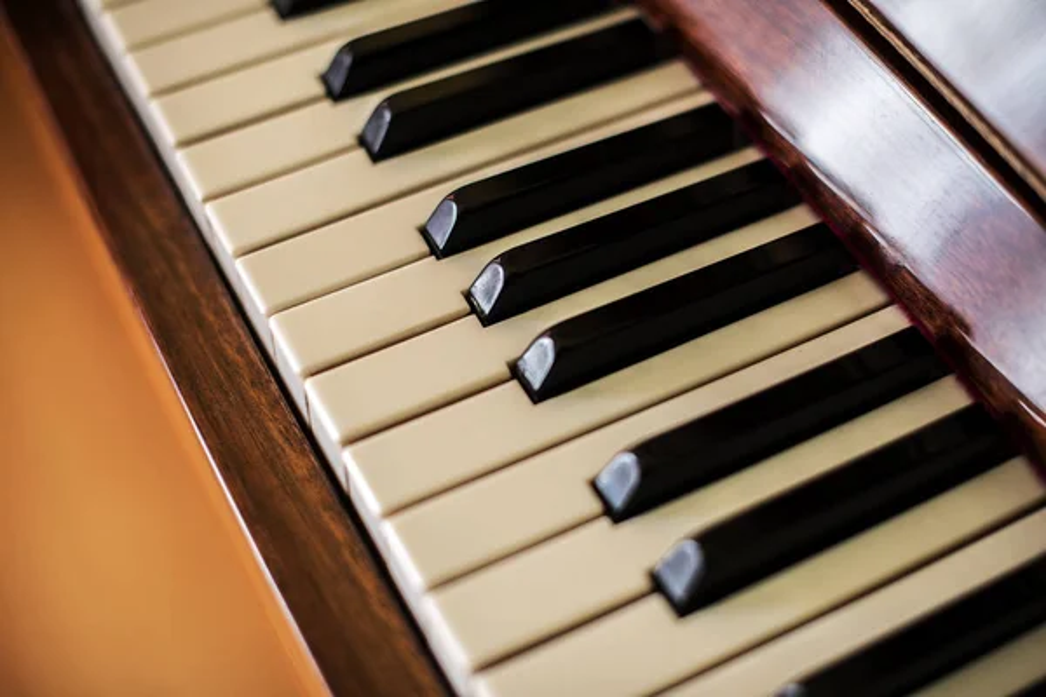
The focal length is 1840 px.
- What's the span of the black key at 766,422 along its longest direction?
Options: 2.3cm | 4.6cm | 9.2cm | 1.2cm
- 9.2cm
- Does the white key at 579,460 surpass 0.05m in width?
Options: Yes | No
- No
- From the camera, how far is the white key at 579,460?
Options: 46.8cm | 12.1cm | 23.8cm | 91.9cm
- 46.8cm
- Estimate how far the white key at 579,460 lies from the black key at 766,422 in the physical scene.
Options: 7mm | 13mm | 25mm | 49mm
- 49mm
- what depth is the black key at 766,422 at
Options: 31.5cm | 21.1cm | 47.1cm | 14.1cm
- 47.1cm
